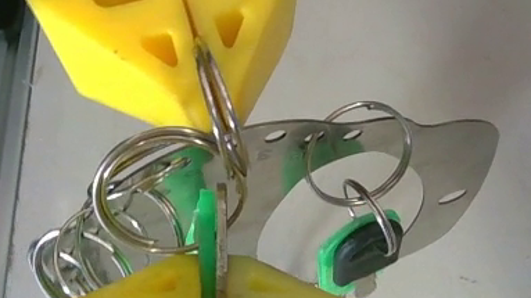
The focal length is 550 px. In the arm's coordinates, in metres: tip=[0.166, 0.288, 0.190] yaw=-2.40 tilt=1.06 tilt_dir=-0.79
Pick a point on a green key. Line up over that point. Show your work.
Green key: at (207, 233)
Where the gripper would land: (214, 283)
Gap right in the image ≈ -0.001 m
Gap up in the image ≈ 0.005 m
Image right, in the arm's axes = (cos(yaw), sin(yaw)) = (cos(-2.40), sin(-2.40)) = (-0.737, -0.675)
Image up, in the arm's axes = (-sin(yaw), cos(yaw)) = (0.675, -0.737)
Move = gap right × image right + gap up × image up = -0.001 × (-0.737, -0.675) + 0.005 × (0.675, -0.737) = (0.004, -0.003) m
Goal = tip + move = (0.166, 0.288) + (0.004, -0.003) = (0.170, 0.285) m
Length of the move = √(0.004² + (-0.003)²) = 0.005 m
Lined up to begin with (within 0.02 m)? 0.005 < 0.02, so yes
